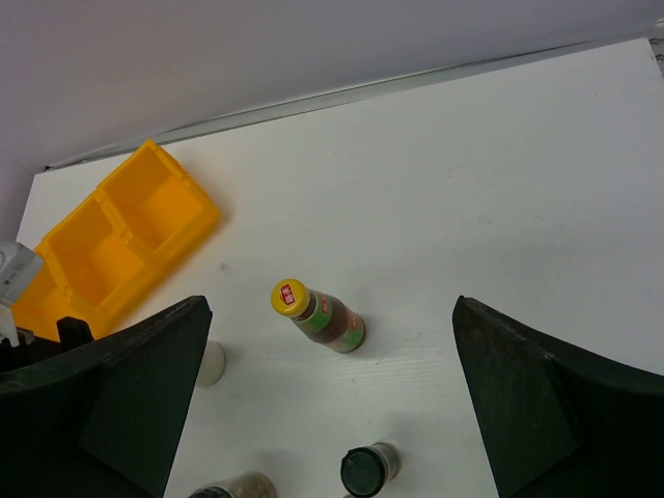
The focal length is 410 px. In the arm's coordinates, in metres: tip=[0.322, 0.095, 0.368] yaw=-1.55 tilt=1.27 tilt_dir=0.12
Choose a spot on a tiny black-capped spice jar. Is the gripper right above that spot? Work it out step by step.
Tiny black-capped spice jar: at (369, 467)
Spot straight below the gripper: (429, 381)
Gap right in the picture ~ -0.049 m
Gap up in the picture ~ -0.080 m
Picture right, in the arm's axes = (cos(yaw), sin(yaw)) = (cos(-1.55), sin(-1.55)) = (0.021, -1.000)
Picture up, in the arm's axes = (-sin(yaw), cos(yaw)) = (1.000, 0.021)
Move = gap right * picture right + gap up * picture up = -0.049 * (0.021, -1.000) + (-0.080) * (1.000, 0.021) = (-0.081, 0.047) m
New position = tip + move = (0.322, 0.095) + (-0.081, 0.047) = (0.241, 0.142) m
Distance to move = sqrt((-0.081)**2 + 0.047**2) = 0.094 m
Lined up (within 0.02 m)? 0.094 >= 0.02, so no
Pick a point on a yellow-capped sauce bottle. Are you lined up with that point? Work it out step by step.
Yellow-capped sauce bottle: at (319, 313)
Spot straight below the gripper: (429, 381)
Gap right in the picture ~ -0.082 m
Gap up in the picture ~ 0.052 m
Picture right, in the arm's axes = (cos(yaw), sin(yaw)) = (cos(-1.55), sin(-1.55)) = (0.021, -1.000)
Picture up, in the arm's axes = (-sin(yaw), cos(yaw)) = (1.000, 0.021)
Move = gap right * picture right + gap up * picture up = -0.082 * (0.021, -1.000) + 0.052 * (1.000, 0.021) = (0.050, 0.083) m
New position = tip + move = (0.322, 0.095) + (0.050, 0.083) = (0.372, 0.178) m
Distance to move = sqrt(0.050**2 + 0.083**2) = 0.097 m
Lined up (within 0.02 m)? 0.097 >= 0.02, so no
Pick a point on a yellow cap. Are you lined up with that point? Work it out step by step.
Yellow cap: at (292, 296)
Spot straight below the gripper: (429, 381)
Gap right in the picture ~ -0.093 m
Gap up in the picture ~ 0.059 m
Picture right, in the arm's axes = (cos(yaw), sin(yaw)) = (cos(-1.55), sin(-1.55)) = (0.021, -1.000)
Picture up, in the arm's axes = (-sin(yaw), cos(yaw)) = (1.000, 0.021)
Move = gap right * picture right + gap up * picture up = -0.093 * (0.021, -1.000) + 0.059 * (1.000, 0.021) = (0.057, 0.094) m
New position = tip + move = (0.322, 0.095) + (0.057, 0.094) = (0.379, 0.189) m
Distance to move = sqrt(0.057**2 + 0.094**2) = 0.110 m
Lined up (within 0.02 m)? 0.110 >= 0.02, so no
